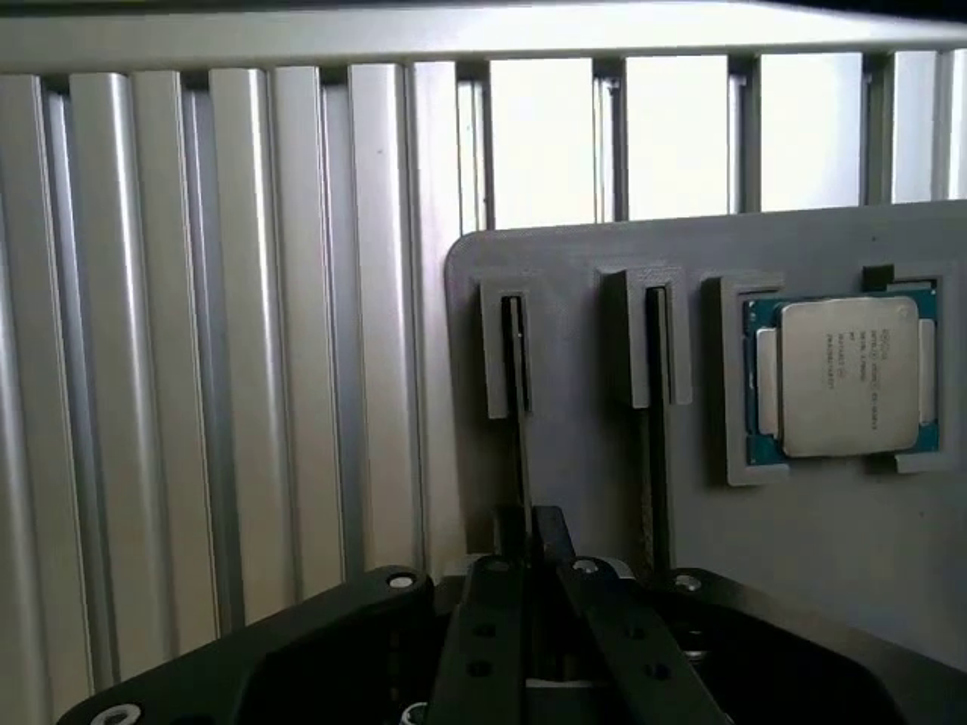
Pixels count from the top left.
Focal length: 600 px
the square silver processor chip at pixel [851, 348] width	4 centimetres
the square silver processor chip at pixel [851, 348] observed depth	16 centimetres
